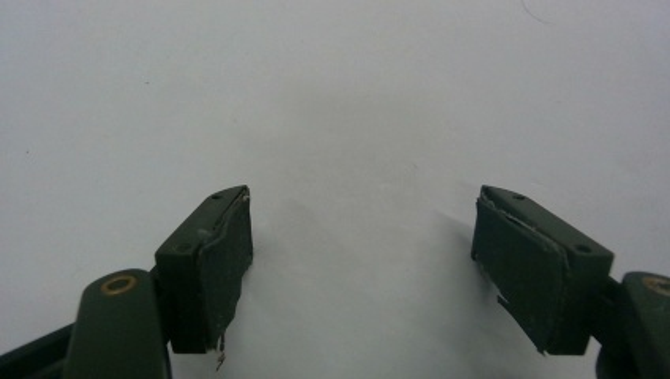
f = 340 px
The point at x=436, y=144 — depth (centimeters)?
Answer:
approx. 12.9cm
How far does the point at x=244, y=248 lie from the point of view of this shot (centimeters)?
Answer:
approx. 8.7cm
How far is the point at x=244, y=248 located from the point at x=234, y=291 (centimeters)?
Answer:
approx. 1.2cm
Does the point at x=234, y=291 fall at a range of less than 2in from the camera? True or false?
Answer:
false
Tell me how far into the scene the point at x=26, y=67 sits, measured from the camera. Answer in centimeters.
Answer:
approx. 14.6cm
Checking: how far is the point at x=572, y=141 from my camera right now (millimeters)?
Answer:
approx. 132mm
